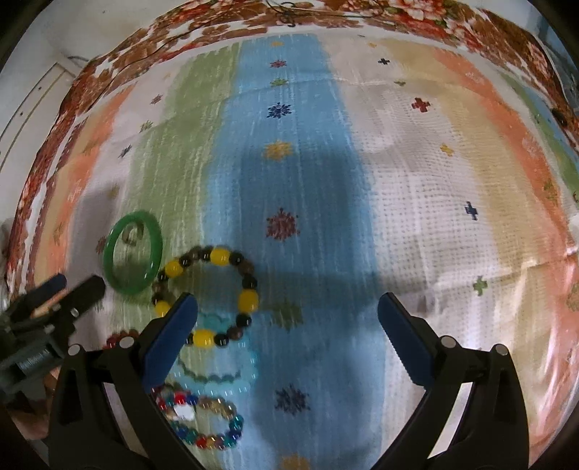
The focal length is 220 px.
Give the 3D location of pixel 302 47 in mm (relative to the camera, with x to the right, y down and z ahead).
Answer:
(19, -274, 240)

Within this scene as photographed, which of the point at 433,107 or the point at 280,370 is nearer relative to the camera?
the point at 280,370

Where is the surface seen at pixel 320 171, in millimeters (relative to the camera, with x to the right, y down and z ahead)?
(23, -45, 157)

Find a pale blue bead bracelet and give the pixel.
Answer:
[217,376]

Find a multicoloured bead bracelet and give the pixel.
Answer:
(217, 439)

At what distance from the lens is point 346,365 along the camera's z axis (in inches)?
4.57

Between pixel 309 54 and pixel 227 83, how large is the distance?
119 millimetres

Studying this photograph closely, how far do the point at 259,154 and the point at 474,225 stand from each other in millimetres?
182

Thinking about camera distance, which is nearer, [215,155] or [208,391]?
[208,391]

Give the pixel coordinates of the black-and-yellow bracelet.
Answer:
(248,299)

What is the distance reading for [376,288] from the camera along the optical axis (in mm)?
128

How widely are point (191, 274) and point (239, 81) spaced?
9.05 inches

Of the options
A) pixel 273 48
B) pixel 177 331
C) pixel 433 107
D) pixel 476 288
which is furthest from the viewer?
pixel 273 48

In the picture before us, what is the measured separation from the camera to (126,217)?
17.4 centimetres

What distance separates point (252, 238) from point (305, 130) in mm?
102

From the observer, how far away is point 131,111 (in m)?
0.250

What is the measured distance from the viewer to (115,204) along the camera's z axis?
0.184 metres

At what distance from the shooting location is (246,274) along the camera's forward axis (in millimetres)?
140

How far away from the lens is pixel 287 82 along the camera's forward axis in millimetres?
207

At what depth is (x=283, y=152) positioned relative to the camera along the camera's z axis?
0.550 feet
